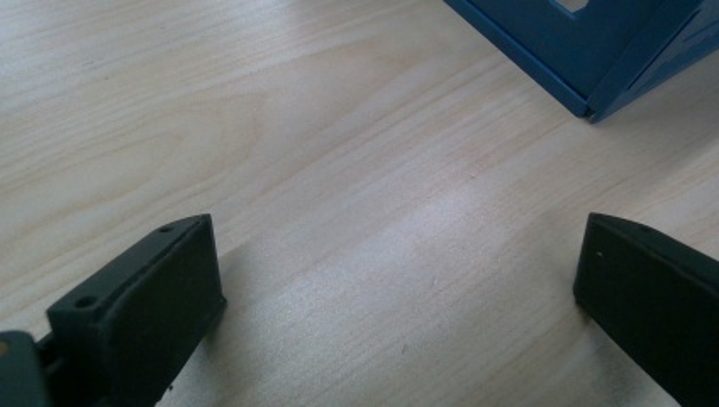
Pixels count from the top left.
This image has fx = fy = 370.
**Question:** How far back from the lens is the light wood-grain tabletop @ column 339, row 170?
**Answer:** 11 cm

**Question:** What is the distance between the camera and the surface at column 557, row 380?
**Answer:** 9 cm

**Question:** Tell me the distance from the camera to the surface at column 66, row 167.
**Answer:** 11 cm

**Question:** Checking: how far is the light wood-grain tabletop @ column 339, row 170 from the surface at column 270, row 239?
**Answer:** 3 cm

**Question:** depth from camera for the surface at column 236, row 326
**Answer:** 9 cm

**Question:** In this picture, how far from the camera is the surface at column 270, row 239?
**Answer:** 10 cm

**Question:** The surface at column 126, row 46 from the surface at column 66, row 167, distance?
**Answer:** 5 cm

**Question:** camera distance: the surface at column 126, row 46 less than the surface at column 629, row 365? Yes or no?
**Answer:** No

